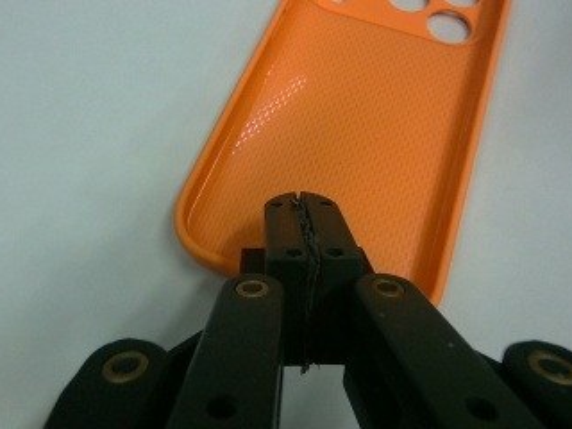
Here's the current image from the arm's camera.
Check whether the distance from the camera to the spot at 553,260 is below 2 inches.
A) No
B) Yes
A)
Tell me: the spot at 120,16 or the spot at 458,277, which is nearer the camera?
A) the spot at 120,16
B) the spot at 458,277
B)
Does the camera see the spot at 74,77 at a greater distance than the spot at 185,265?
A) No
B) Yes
B)
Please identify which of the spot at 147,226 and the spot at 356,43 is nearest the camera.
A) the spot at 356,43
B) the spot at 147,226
B)
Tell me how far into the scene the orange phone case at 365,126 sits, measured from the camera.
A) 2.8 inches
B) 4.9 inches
B)
